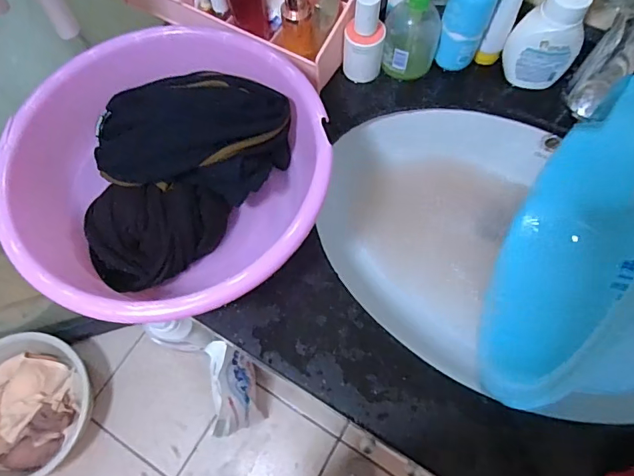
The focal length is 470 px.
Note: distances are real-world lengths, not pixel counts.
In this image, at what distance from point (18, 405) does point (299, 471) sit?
72.2 cm

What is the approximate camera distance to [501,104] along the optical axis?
619 millimetres

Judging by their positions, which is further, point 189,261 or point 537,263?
point 537,263

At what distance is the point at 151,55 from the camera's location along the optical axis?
545 millimetres

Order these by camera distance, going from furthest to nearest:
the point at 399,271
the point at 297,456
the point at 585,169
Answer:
the point at 297,456 → the point at 399,271 → the point at 585,169

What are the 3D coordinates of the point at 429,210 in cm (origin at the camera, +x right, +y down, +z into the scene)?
(16.6, -4.1, 69.0)

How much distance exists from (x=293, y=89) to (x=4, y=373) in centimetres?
115.1

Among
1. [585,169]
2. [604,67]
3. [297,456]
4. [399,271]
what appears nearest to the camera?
[604,67]

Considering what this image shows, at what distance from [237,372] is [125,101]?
0.729 m

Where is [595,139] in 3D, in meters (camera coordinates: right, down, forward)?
(0.311, -0.110, 0.525)

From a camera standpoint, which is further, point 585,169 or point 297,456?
point 297,456

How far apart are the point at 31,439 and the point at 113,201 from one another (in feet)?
3.149

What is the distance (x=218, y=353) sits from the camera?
0.949 m

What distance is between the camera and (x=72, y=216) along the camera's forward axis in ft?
1.710

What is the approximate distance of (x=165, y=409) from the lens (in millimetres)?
1209

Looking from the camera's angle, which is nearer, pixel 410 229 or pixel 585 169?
pixel 585 169

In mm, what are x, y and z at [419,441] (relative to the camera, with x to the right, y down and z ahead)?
(99, 197, 460)

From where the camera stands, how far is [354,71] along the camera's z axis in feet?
1.991

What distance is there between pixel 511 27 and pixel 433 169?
0.209 m

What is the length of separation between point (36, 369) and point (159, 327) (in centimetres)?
41.0

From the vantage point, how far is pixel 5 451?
1145 mm

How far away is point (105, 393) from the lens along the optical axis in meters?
1.237

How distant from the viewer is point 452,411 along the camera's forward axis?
469 mm
